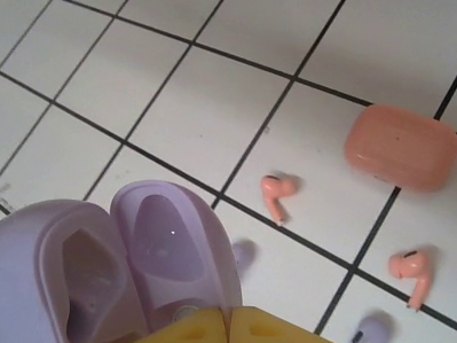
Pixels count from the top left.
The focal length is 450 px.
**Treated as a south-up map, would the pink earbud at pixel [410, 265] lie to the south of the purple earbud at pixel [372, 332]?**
Yes

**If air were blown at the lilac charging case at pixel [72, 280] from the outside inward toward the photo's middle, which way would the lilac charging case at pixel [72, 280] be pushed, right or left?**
Right

